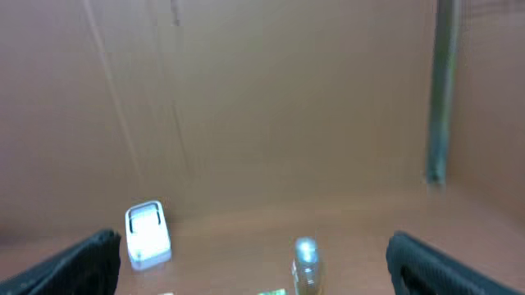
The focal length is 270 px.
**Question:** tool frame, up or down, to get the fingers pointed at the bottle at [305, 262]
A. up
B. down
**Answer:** B

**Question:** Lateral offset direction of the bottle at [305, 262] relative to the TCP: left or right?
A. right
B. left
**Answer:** A

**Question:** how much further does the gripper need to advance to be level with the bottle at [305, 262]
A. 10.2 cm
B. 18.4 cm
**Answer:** B

